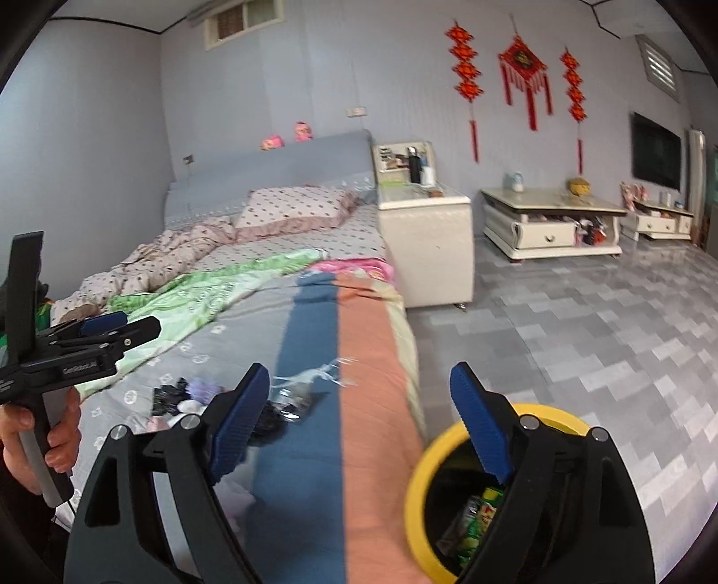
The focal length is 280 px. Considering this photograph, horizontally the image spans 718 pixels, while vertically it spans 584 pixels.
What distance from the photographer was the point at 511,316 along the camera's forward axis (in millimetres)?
1317

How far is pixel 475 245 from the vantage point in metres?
2.204

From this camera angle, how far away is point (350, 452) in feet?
1.074

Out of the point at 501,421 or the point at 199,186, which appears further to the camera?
the point at 199,186

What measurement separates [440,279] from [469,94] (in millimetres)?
1756

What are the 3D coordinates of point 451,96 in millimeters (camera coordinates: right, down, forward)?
(772, -1651, 1809)

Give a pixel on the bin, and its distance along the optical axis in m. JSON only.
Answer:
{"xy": [417, 485], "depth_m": 0.250}

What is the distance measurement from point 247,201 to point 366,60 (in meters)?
1.559

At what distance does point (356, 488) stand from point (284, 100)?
2.570m

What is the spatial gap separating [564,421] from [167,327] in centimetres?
100.3

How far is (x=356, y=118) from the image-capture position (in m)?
1.974

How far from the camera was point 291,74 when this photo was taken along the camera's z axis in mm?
1769

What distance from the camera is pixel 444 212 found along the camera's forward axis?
1.220 m

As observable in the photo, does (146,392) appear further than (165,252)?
No

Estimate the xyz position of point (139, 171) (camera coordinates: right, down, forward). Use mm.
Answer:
(-1979, -1084, 1698)

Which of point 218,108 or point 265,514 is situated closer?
point 265,514

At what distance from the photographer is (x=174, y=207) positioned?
6.745ft

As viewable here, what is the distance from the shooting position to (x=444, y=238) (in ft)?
4.150
